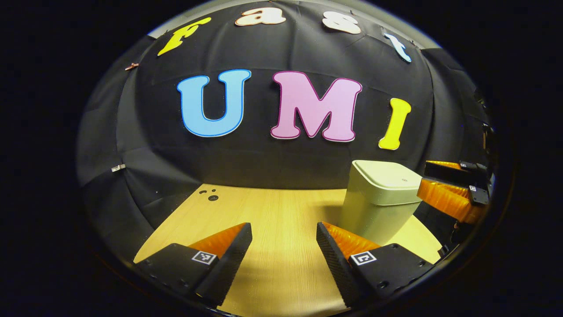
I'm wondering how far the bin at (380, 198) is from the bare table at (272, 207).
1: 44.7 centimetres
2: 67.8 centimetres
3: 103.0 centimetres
1
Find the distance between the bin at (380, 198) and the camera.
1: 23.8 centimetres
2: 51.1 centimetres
1
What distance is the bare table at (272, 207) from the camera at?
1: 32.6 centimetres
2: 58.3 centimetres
2
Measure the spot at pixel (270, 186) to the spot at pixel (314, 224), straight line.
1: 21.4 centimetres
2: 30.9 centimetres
2
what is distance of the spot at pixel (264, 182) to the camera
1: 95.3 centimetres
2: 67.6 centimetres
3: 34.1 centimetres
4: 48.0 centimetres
2
